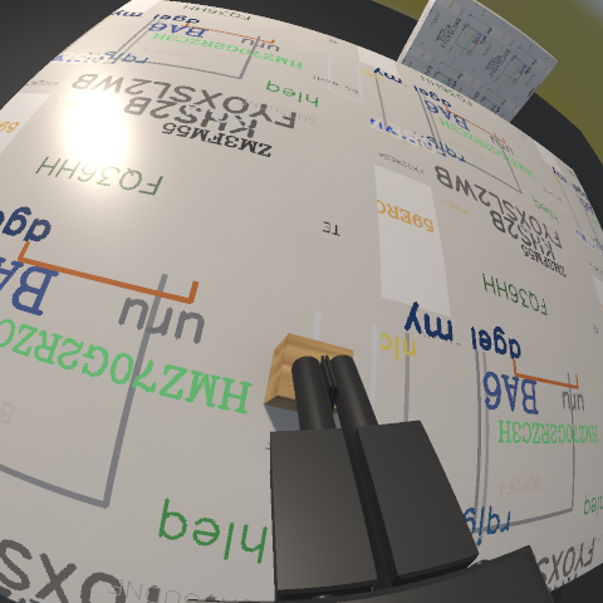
**Specify the displacement of the fingertips to the point at (42, 135), resolved along the gripper's left-right, up-down and forward-back axes. Report lengths in cm. No need to be exact. Number only. Use signs: + is right and up and forward.**
(-21, +11, +15)

**is the point at (509, 202) more right than the gripper fingers**
yes

**how far ahead of the gripper tips is the point at (509, 202) along its axis
Report lengths in cm. No need to be exact. Number only.**
23

**Say whether the arm needs to shift left or right to align with the point at (504, 337).**
right

**What's the forward offset of the point at (504, 337) from the fingertips along the tool axis (cm)? No need to be exact. Number only.**
8

**Is it an upward or downward move in the gripper's image to point at the point at (509, 202)?**
up

